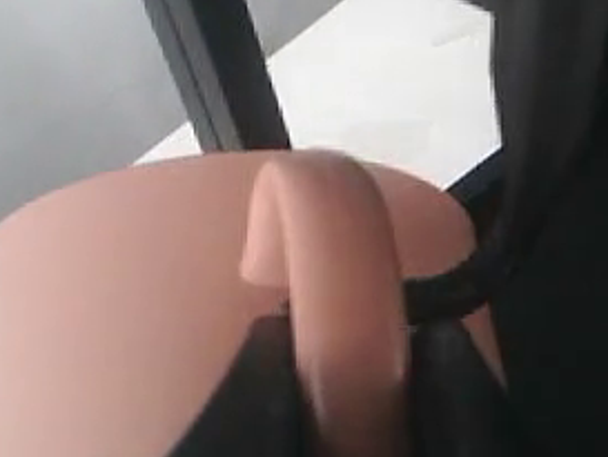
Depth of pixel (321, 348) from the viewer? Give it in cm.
10.1 cm.
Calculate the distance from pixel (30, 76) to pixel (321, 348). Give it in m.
0.565 m.
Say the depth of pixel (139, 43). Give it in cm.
67.6 cm.
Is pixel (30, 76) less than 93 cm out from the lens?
Yes.
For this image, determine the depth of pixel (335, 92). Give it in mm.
631 mm.
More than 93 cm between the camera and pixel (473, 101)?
No.
